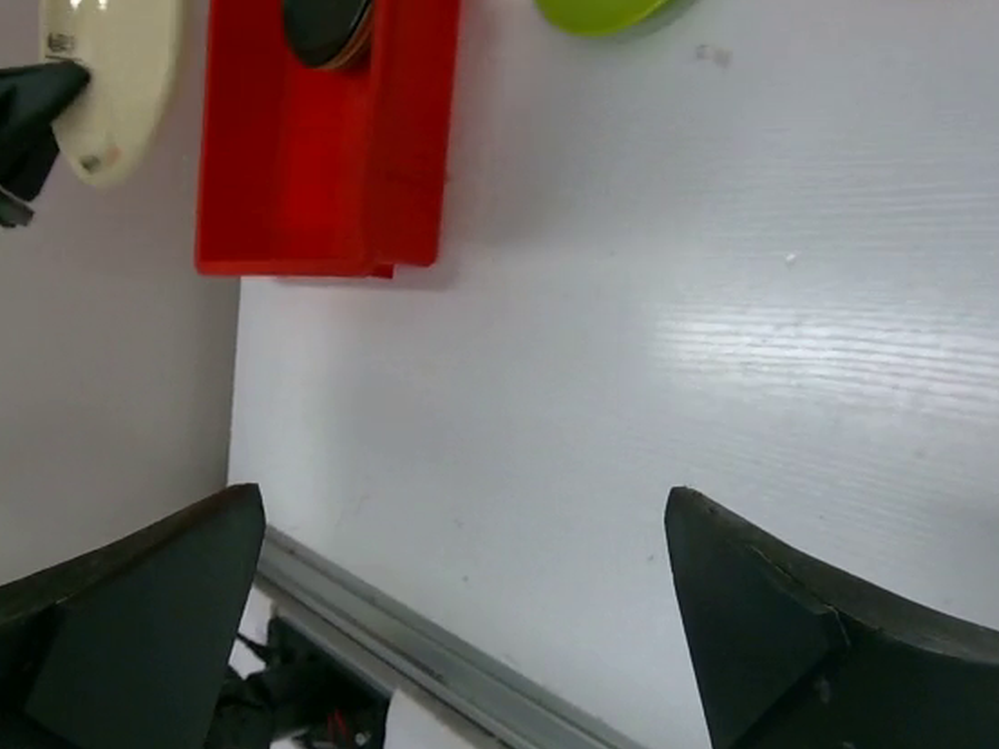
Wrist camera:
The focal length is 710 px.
Would turning the camera right reduce the error in centring the cream plate seen at (120, 28)? Answer: no
If this photo were cut into a left photo and a right photo, which one, right or left, would the cream plate seen at (120, 28) mostly fit into? Answer: left
